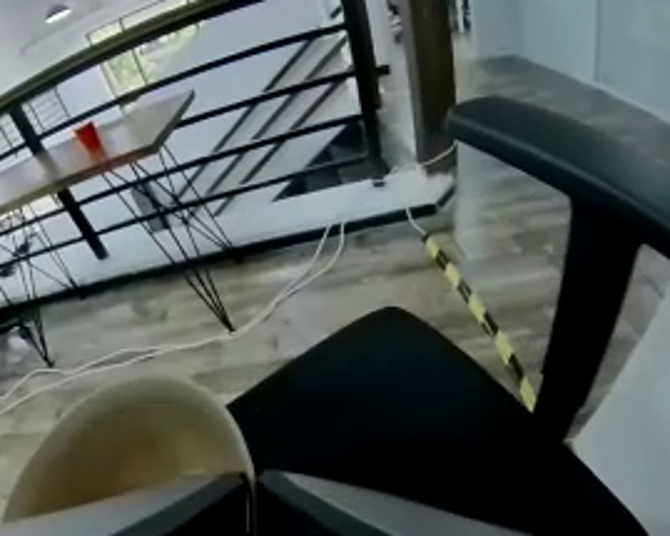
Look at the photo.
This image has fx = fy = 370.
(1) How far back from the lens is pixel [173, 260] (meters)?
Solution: 1.613 m
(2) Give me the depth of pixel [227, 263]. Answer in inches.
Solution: 64.7 in
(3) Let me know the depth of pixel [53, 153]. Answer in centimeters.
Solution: 109.8 cm
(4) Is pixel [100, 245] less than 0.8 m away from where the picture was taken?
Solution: no
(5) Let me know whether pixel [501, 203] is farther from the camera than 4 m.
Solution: no
